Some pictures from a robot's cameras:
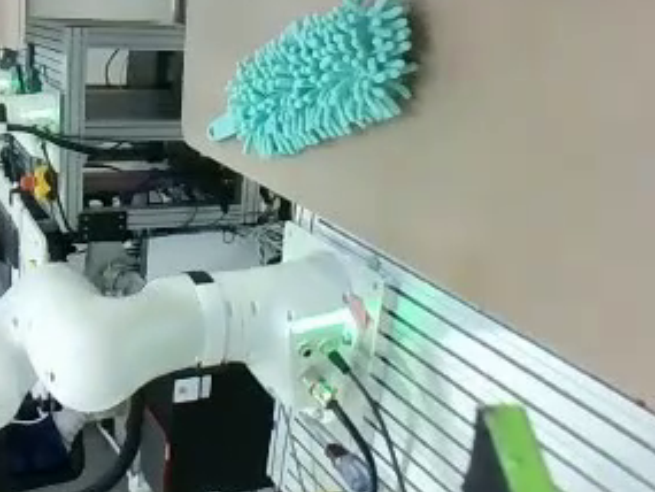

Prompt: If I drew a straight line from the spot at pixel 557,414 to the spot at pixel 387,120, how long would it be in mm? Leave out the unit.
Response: 313

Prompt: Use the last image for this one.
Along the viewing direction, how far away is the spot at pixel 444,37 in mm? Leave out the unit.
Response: 627

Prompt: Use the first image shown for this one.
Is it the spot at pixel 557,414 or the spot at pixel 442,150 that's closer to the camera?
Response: spot at pixel 442,150

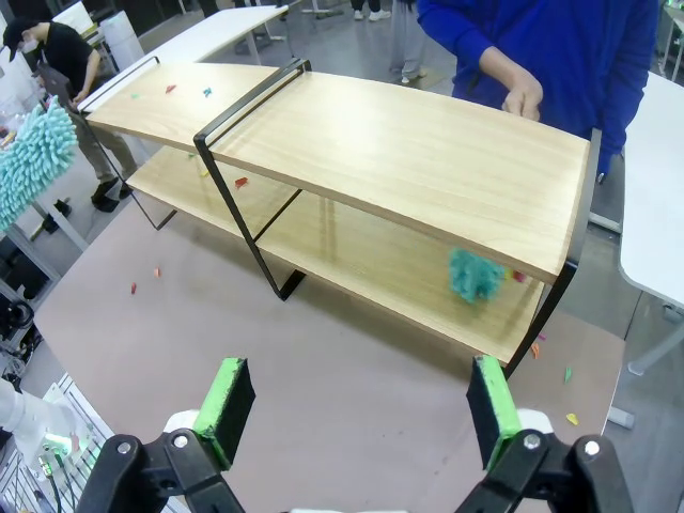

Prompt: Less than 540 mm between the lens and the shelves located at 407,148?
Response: Yes.

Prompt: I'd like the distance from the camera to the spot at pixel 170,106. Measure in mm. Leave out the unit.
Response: 527

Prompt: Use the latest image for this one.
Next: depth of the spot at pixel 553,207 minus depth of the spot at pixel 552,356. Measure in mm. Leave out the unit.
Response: -238

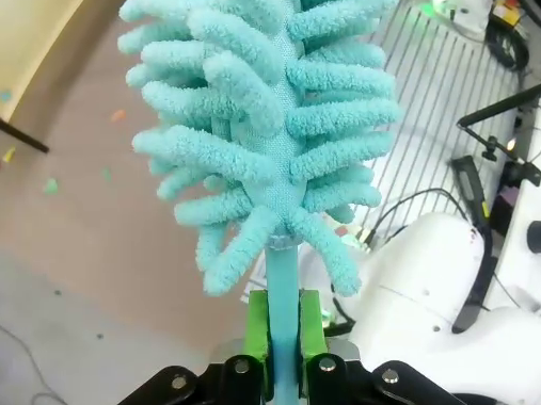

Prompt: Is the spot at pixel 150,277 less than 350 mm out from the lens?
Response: No.

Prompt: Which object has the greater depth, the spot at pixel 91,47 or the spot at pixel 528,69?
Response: spot at pixel 528,69

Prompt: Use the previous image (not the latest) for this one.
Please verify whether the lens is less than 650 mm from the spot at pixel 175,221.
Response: No.

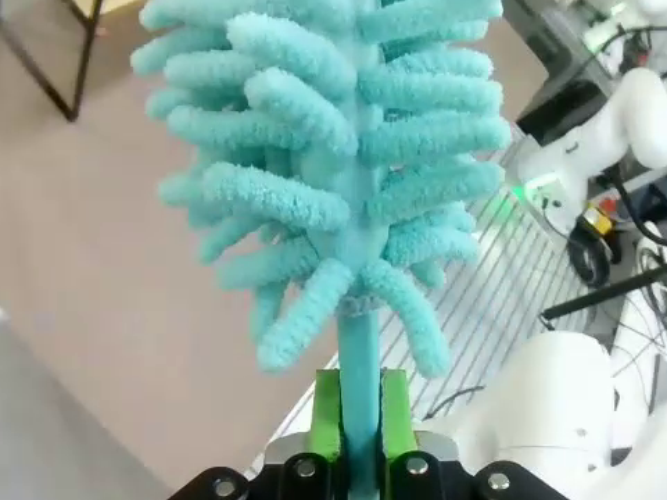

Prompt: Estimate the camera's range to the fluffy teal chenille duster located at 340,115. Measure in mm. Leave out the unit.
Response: 88

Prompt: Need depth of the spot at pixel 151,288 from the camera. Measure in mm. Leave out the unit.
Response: 494

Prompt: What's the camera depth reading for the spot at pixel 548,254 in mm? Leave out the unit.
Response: 1101

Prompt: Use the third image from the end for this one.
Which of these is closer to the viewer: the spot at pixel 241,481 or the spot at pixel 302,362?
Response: spot at pixel 241,481

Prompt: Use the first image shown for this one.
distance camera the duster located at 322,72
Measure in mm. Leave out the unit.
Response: 699

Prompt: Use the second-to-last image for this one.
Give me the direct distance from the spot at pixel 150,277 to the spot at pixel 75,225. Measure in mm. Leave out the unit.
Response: 153

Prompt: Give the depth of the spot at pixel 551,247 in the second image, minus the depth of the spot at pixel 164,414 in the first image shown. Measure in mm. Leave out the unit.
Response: -2071

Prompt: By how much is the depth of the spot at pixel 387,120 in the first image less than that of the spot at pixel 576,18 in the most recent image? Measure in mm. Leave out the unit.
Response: 1177

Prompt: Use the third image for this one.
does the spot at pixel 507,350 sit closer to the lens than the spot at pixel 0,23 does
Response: Yes.

